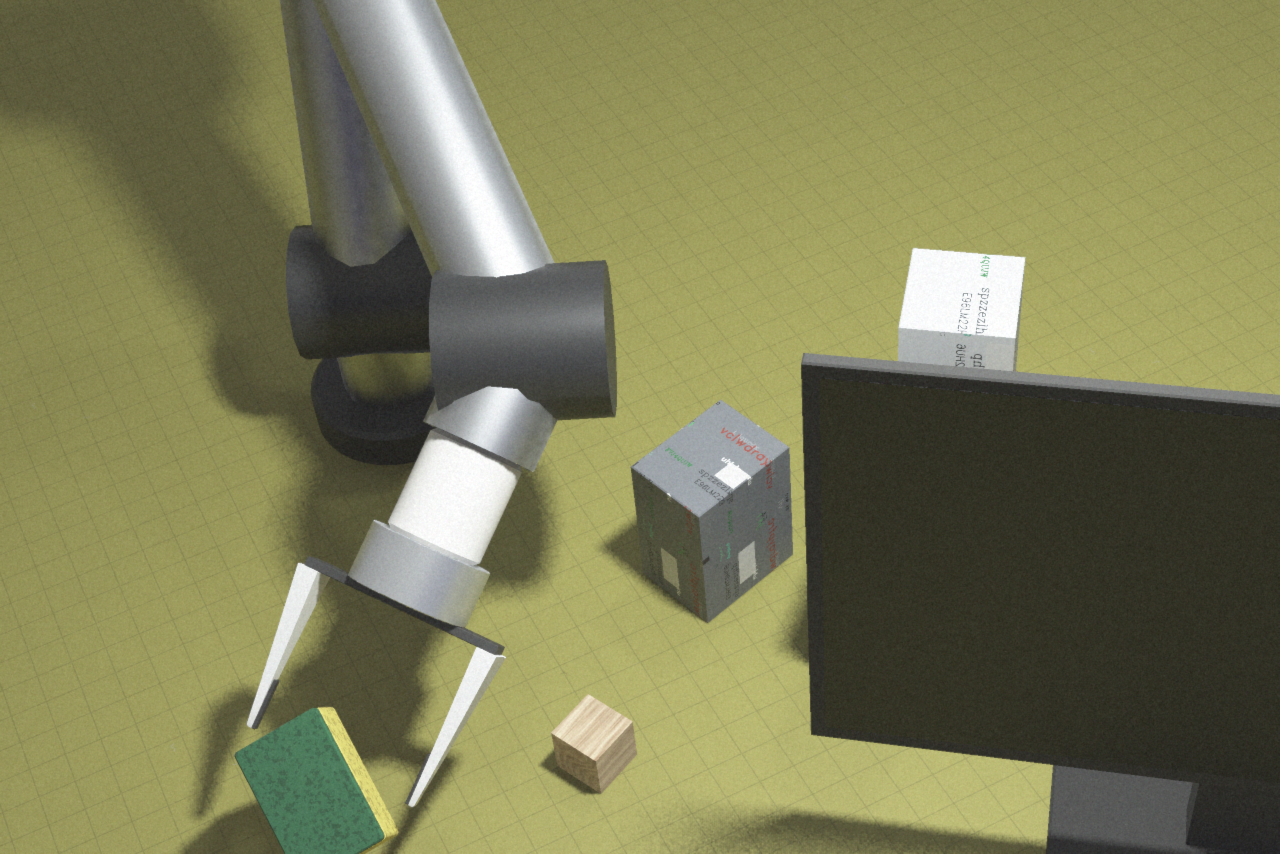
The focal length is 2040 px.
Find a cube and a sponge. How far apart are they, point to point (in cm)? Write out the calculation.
Cube: at (594, 743), depth ≈ 129.4 cm
Sponge: at (316, 787), depth ≈ 122.1 cm
Difference across the image ≈ 16.6 cm
Depth difference = 129.4 - 122.1 = 7.3 cm
Straight-line distance = sqrt(difference across the image^2 + depth difference^2) = sqrt(16.6^2 + 7.3^2) = 18.1 cm
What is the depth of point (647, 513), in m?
1.374
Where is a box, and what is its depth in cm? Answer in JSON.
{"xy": [714, 509], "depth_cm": 132.7}
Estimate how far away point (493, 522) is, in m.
1.240
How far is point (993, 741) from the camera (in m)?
1.188
